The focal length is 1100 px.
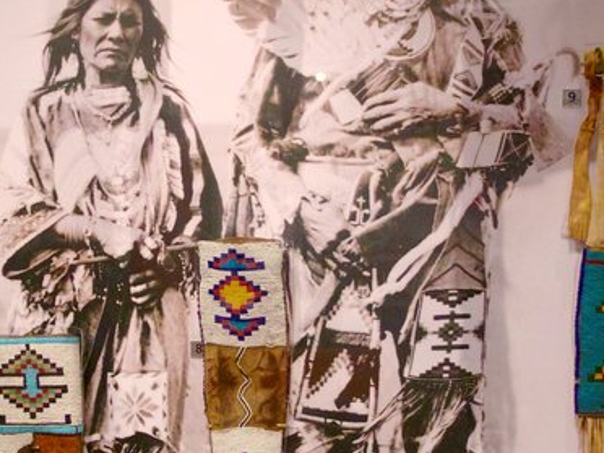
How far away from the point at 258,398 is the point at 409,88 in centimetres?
71

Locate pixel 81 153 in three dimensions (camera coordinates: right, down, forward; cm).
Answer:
(-48, -16, 236)

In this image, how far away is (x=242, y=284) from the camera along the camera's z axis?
2270mm

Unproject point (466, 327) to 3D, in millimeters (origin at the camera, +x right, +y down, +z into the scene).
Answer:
(336, 207, 2286)

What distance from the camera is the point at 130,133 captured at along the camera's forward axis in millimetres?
2355

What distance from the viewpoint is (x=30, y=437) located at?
2308 millimetres

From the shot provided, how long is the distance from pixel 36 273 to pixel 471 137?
3.17 feet

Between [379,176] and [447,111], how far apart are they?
192mm

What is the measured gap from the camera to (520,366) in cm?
229

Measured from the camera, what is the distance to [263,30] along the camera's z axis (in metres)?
2.34

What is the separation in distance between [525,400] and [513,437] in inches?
3.2

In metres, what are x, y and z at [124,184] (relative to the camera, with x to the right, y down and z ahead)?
(-0.38, -0.09, 2.35)

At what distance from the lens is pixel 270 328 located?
226 centimetres

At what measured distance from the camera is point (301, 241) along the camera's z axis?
2310 millimetres

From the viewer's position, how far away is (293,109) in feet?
7.62

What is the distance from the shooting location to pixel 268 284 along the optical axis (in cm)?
227

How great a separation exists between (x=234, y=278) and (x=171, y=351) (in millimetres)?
220

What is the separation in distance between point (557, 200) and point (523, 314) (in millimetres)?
242
